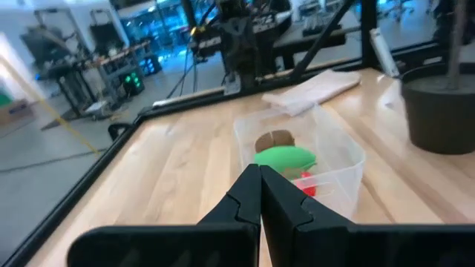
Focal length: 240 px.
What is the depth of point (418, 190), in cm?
29.6
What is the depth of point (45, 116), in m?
5.050
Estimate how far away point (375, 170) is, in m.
0.343
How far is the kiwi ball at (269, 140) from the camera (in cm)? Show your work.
Physical size ≈ 6.3 cm
Edge pixels: (255, 143), (291, 136)
Size in the image = √((291 − 255)² + (143 − 136)²) = 37 px
Depth = focal length × physical size / size in the image = 240 × 6.3 / 37 = 40.9 cm
